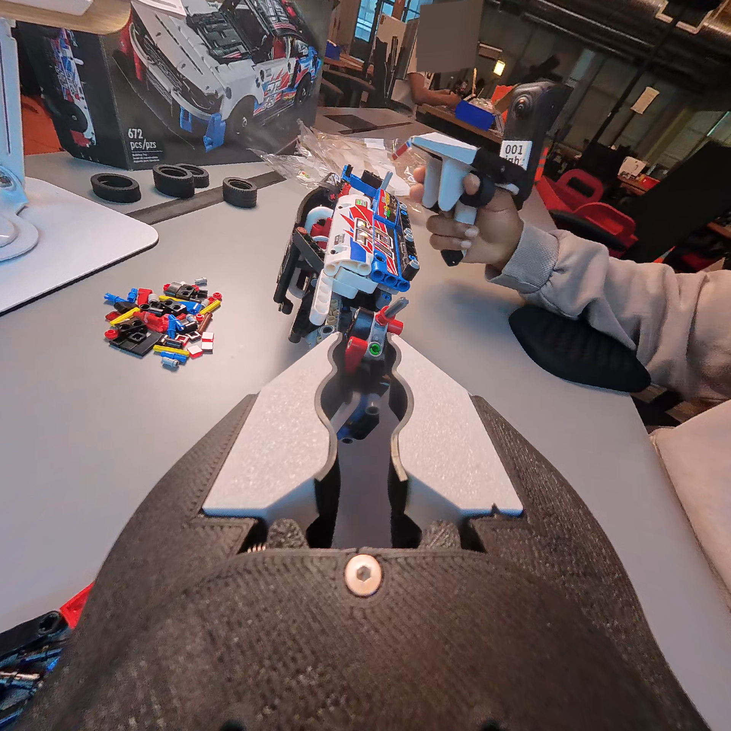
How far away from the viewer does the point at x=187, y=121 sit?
0.416 metres
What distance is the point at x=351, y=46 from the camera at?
4.785 metres
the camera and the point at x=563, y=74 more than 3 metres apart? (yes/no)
yes
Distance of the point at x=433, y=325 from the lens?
0.357 metres
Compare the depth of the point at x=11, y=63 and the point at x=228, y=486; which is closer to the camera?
the point at x=228, y=486
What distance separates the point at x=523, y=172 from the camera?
0.329 metres
